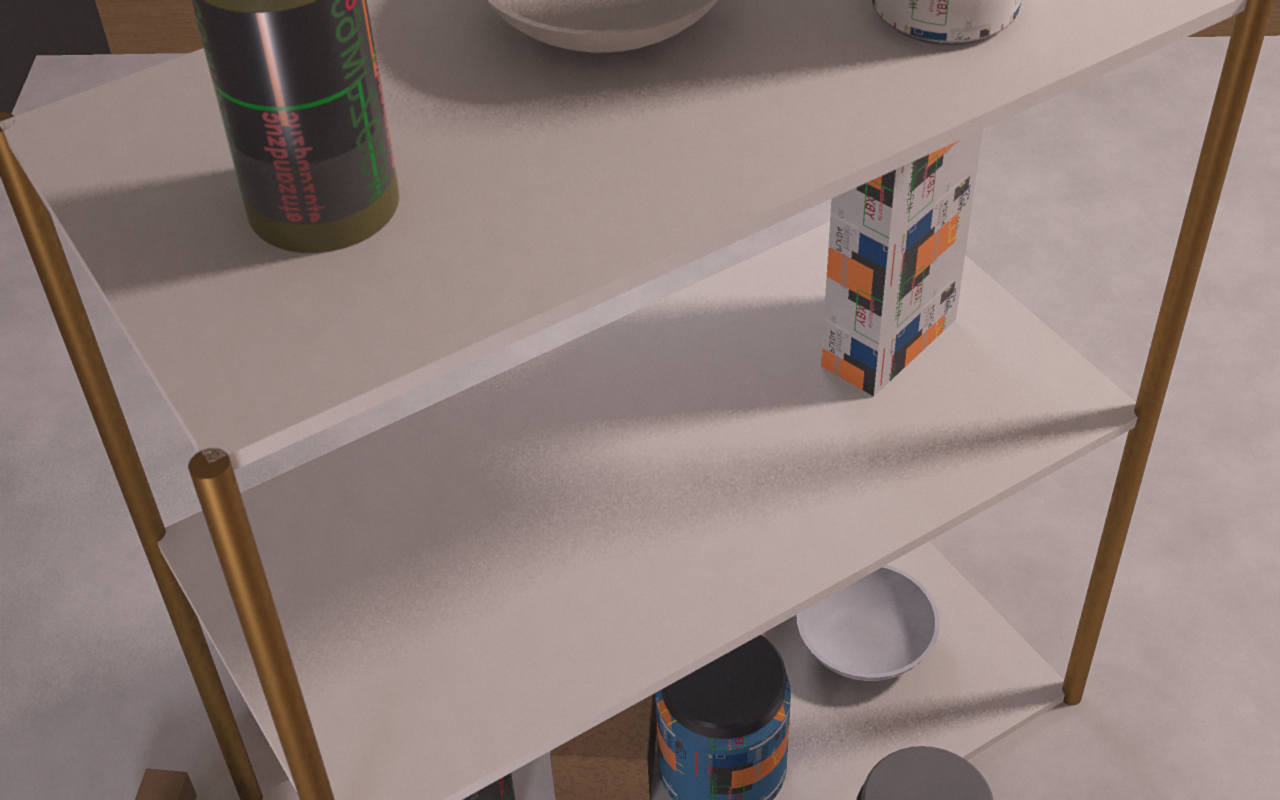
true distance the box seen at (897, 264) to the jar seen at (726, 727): 0.308m.
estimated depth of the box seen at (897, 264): 0.939m.
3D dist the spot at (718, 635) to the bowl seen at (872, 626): 0.362m.
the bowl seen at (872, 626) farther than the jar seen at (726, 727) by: 0.177m.
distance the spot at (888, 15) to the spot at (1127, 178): 0.877m.
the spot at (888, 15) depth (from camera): 0.765m.
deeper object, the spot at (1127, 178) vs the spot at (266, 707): The spot at (1127, 178).
